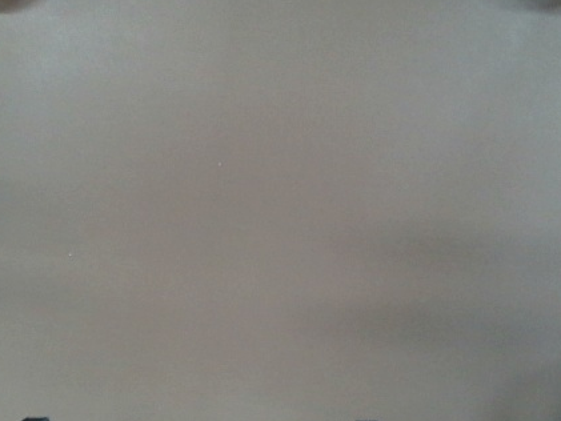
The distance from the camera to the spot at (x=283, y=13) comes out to 21.0 inches.
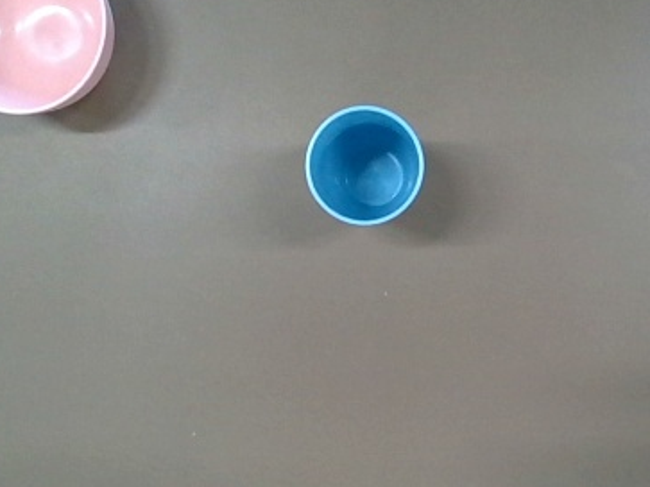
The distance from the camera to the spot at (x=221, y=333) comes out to 23.3 inches.
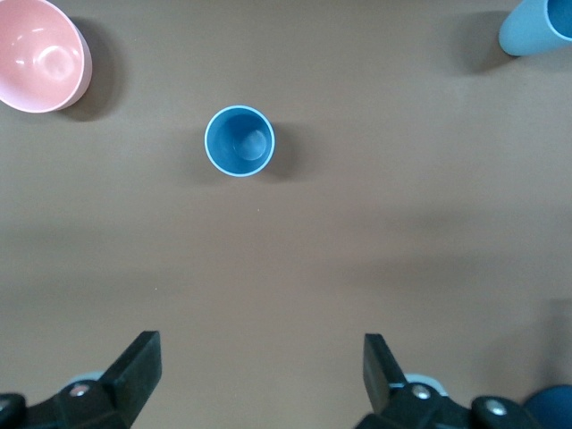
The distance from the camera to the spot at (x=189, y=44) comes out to 18.4 inches.
